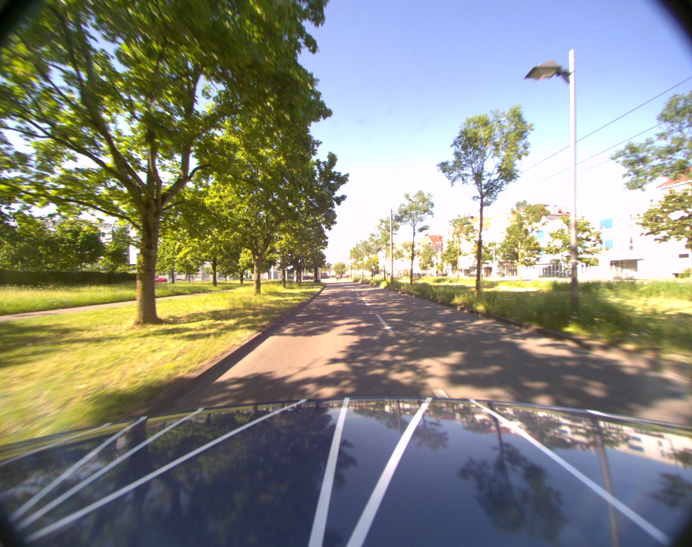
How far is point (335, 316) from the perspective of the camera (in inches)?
384

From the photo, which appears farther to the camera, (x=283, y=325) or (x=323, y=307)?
(x=323, y=307)

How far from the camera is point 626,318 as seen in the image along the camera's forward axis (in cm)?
482

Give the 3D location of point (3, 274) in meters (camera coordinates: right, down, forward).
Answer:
(-31.38, -0.17, 22.18)

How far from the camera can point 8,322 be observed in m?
8.84

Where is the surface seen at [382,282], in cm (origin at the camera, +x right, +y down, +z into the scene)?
(417, 74, 2919)

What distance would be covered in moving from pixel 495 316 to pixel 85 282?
45448 millimetres

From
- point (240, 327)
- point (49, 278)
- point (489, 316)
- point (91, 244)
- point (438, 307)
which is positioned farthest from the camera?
point (91, 244)

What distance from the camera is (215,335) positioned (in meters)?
6.45

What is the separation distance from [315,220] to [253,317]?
401 inches

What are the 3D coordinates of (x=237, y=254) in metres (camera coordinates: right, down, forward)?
(-13.16, -2.56, 29.10)

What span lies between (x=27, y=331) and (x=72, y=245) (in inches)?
1600

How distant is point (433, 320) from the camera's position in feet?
27.8

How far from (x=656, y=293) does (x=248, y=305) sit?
699 inches

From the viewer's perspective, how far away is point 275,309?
1078 cm

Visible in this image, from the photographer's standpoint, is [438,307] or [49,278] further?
[49,278]

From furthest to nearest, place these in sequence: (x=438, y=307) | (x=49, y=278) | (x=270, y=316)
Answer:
1. (x=49, y=278)
2. (x=438, y=307)
3. (x=270, y=316)

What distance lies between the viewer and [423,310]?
34.4 feet

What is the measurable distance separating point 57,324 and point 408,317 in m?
12.0

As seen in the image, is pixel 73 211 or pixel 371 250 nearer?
pixel 73 211

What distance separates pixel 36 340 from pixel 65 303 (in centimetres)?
842

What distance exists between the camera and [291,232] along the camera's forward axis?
66.2ft

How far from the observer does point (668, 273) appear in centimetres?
3374
